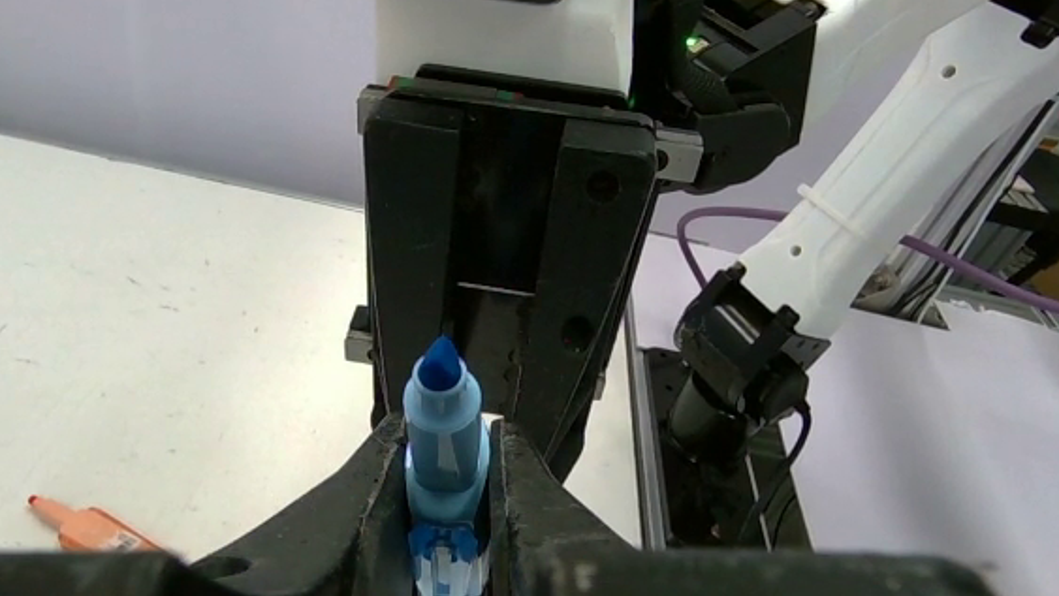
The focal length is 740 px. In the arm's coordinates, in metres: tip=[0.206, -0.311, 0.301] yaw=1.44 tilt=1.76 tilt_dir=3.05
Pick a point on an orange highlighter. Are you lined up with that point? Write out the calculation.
Orange highlighter: at (85, 531)
Where the gripper would land if lowered straight down: below the image
Error right in the image: about -0.172 m
Error up in the image: about 0.143 m
Image right, in the arm's axes = (cos(yaw), sin(yaw)) = (cos(1.44), sin(1.44)) = (0.130, 0.991)
Image up, in the arm's axes = (-sin(yaw), cos(yaw)) = (-0.991, 0.130)
Move = error right * image right + error up * image up = -0.172 * (0.130, 0.991) + 0.143 * (-0.991, 0.130) = (-0.164, -0.152) m
New position = tip + move = (0.206, -0.311) + (-0.164, -0.152) = (0.042, -0.463) m
Distance to move = sqrt((-0.164)^2 + (-0.152)^2) = 0.224 m
Lined up (within 0.02 m)? 0.224 >= 0.02, so no
